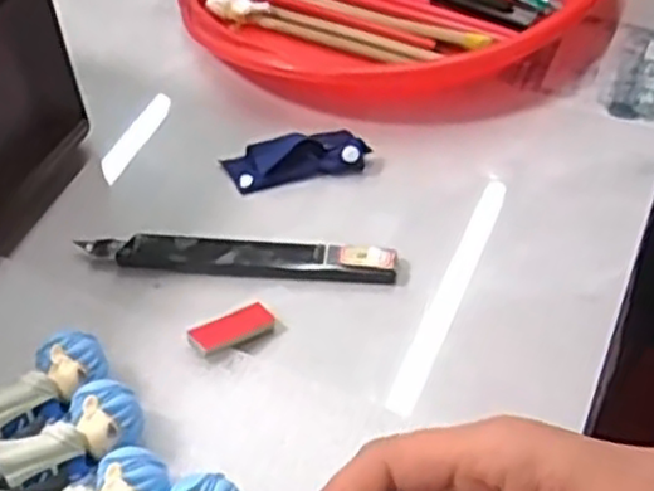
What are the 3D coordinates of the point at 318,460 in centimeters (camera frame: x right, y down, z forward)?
(-0.3, 8.0, 33.9)

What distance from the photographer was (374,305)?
0.39 m

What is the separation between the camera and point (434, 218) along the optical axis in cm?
41.6

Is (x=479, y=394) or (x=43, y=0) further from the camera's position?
(x=43, y=0)

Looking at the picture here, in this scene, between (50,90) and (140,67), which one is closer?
(50,90)

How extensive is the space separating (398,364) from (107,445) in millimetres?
119

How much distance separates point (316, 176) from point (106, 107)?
0.13m

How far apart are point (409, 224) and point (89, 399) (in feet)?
0.54

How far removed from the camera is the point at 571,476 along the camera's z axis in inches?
10.41

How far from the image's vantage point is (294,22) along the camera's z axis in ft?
1.65

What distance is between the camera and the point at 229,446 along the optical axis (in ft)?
1.12

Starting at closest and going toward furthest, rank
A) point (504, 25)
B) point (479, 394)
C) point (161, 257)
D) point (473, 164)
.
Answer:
1. point (479, 394)
2. point (161, 257)
3. point (473, 164)
4. point (504, 25)

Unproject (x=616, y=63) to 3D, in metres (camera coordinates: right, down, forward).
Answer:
(0.151, -0.095, 0.479)

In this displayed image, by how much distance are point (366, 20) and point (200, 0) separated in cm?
9.5

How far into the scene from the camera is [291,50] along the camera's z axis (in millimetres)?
495

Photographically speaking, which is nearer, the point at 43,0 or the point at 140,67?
the point at 43,0

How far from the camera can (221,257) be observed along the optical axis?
1.299 ft

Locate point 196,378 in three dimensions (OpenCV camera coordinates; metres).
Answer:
(-0.052, 0.053, 0.361)

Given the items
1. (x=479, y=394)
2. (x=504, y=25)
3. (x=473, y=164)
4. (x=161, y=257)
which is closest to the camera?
(x=479, y=394)

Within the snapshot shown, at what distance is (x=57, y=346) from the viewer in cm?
34.2

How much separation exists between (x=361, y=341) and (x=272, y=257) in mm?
55

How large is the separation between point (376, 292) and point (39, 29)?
192 millimetres

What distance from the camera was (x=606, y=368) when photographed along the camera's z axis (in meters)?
0.37
